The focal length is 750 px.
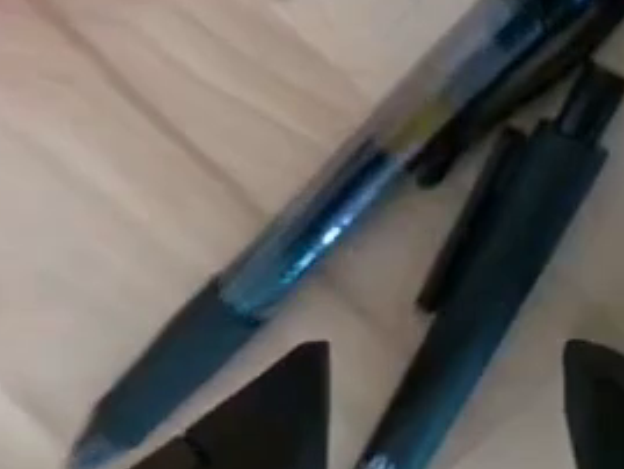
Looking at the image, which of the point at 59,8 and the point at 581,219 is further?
the point at 59,8

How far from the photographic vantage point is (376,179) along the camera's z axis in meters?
0.101

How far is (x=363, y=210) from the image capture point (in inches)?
4.06

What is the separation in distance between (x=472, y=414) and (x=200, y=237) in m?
0.049

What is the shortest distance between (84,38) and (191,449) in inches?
2.77

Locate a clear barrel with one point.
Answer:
(395, 168)

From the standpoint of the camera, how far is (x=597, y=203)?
3.69 inches

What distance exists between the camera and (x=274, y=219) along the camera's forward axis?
0.362 ft

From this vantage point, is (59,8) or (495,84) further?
(59,8)

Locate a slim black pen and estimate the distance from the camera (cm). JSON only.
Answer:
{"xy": [446, 365], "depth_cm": 10.4}

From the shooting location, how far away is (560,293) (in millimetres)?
99

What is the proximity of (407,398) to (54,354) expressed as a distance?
0.066 metres

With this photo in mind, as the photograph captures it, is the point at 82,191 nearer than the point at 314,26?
No

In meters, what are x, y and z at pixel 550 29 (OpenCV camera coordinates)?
(0.028, -0.024, 0.086)

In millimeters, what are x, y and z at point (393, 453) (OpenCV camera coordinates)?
(12, 32, 110)

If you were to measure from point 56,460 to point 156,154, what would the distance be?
0.065 meters

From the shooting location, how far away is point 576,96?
0.295 ft

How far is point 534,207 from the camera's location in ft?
0.309

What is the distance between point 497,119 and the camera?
0.094m
